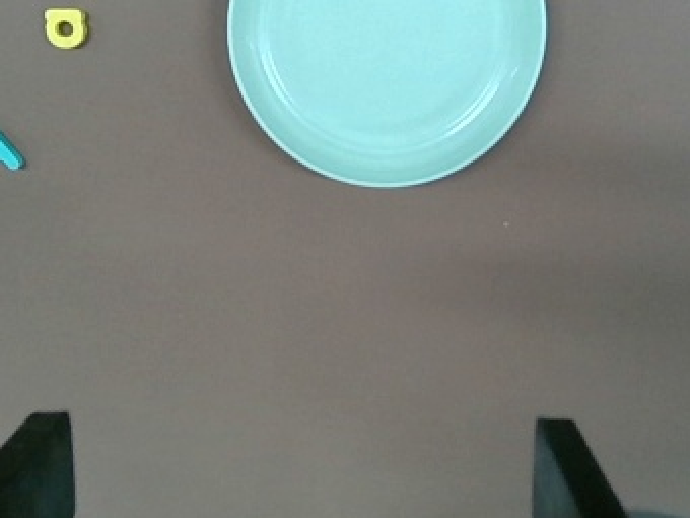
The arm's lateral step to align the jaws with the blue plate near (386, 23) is 3.0 cm right.
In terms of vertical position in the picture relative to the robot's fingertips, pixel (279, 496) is further down.
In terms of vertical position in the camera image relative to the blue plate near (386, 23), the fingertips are further down.
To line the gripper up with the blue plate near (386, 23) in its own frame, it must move 10.0 cm up.
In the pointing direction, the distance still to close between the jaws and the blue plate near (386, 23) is 35.6 cm.
